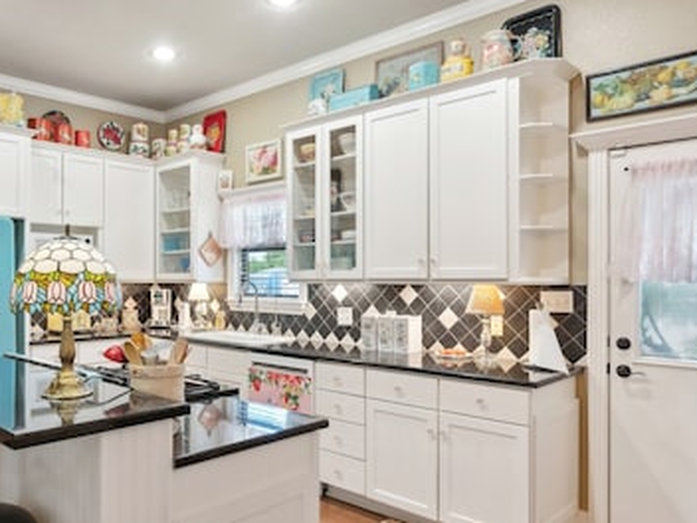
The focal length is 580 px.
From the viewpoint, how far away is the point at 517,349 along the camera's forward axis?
11.4 ft

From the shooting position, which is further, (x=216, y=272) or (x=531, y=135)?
(x=216, y=272)

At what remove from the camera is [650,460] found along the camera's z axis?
3.08 m

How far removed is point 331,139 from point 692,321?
223 centimetres

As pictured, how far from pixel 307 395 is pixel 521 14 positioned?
250cm

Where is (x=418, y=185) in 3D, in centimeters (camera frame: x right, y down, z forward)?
(38, -44, 353)

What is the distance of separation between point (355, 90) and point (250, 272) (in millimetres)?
1735

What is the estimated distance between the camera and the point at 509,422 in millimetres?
2887

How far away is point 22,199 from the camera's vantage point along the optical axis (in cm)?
395

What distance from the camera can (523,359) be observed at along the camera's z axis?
11.2 feet

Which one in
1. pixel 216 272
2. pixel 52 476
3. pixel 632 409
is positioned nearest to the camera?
pixel 52 476

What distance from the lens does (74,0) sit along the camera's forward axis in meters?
3.22

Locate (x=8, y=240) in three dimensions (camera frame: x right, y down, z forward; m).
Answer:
(-2.39, -0.15, 3.78)

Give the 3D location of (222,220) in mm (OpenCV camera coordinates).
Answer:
(-1095, -347, 4905)

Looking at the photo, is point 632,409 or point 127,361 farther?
point 632,409

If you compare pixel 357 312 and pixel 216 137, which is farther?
pixel 216 137

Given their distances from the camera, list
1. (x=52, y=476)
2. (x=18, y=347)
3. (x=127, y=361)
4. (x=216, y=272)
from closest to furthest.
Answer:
(x=52, y=476)
(x=127, y=361)
(x=18, y=347)
(x=216, y=272)

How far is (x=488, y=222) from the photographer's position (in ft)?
10.8

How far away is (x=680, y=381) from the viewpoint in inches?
120

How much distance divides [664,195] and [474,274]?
36.2 inches

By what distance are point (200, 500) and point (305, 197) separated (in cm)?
286

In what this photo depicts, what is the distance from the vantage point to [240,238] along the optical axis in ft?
15.5

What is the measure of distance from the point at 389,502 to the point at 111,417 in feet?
7.58
